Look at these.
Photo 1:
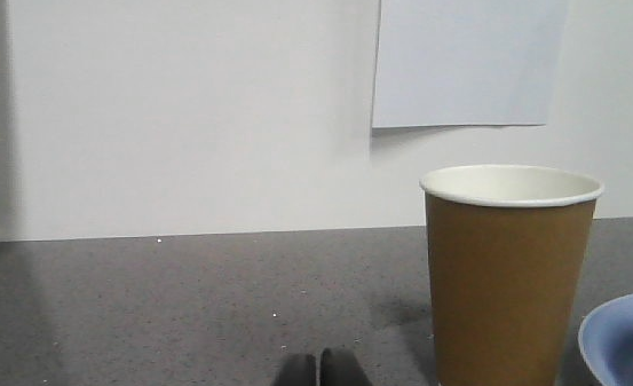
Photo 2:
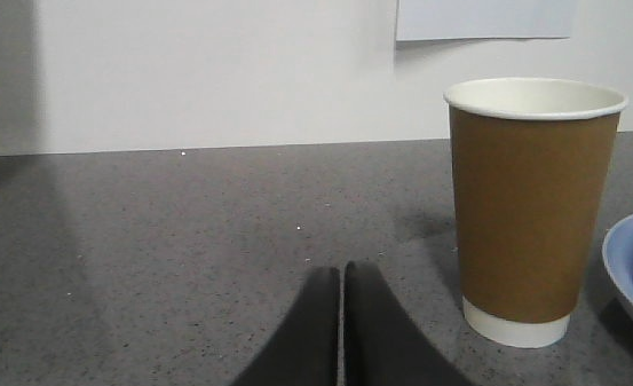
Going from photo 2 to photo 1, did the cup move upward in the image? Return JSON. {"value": "no"}
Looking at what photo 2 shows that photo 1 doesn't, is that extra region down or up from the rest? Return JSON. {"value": "down"}
